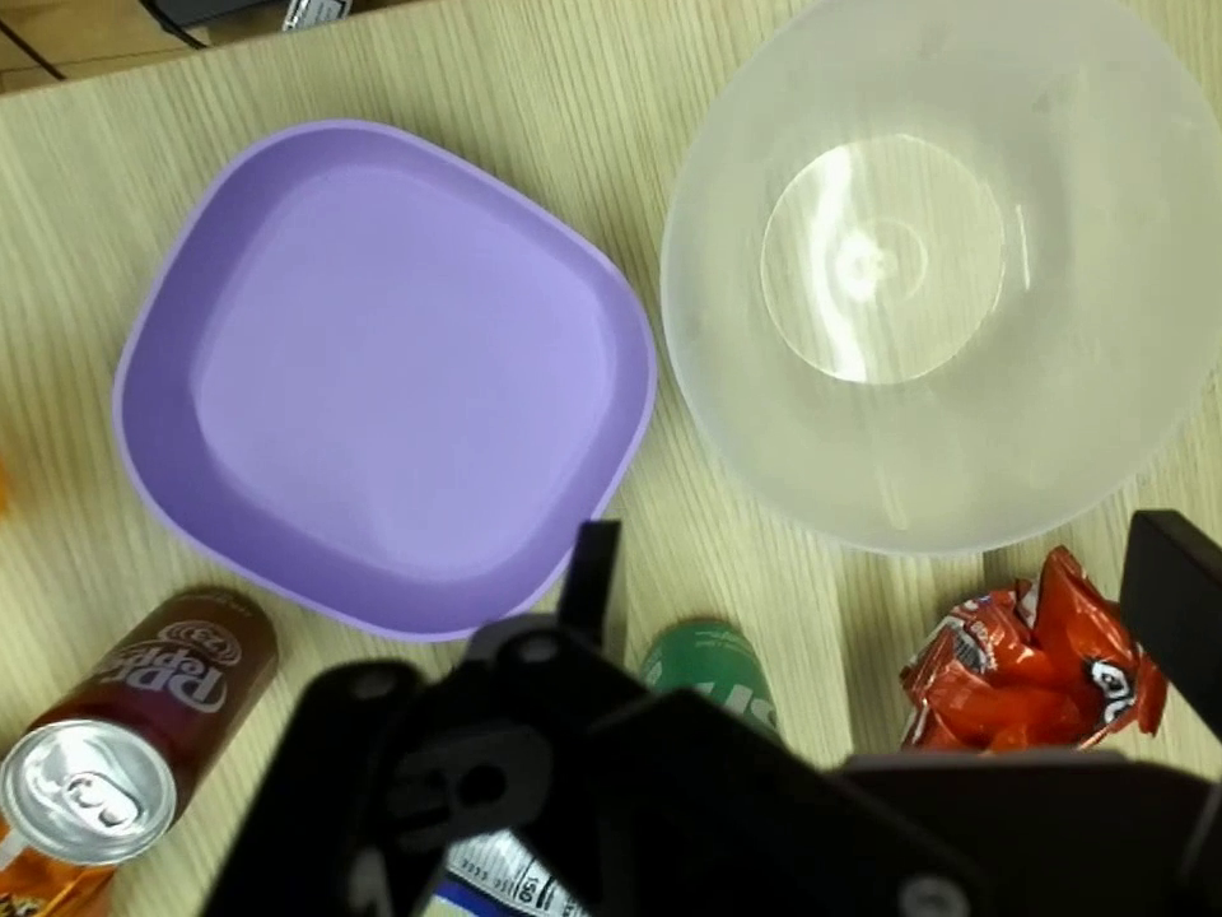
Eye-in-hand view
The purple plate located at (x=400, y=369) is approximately 18.4 cm in width.
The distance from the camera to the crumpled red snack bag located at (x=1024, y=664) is 40.5 cm.
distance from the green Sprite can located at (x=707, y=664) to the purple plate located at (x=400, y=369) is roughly 17.3 cm
